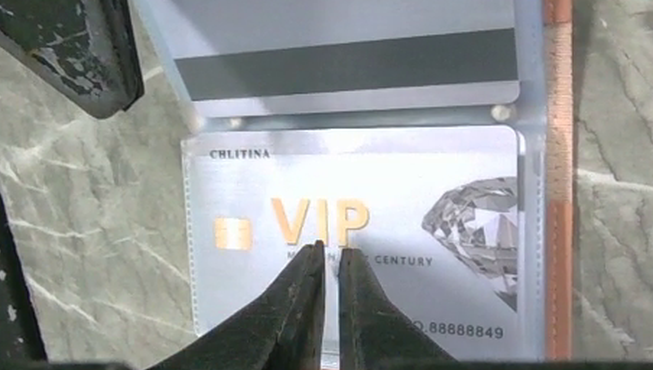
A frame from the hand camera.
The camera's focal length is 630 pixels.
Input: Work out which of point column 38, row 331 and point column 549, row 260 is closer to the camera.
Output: point column 549, row 260
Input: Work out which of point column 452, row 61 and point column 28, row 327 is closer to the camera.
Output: point column 452, row 61
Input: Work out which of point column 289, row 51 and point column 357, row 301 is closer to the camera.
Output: point column 357, row 301
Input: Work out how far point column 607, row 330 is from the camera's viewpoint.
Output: ~15.3 cm
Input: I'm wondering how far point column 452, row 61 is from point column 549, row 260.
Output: ~5.3 cm
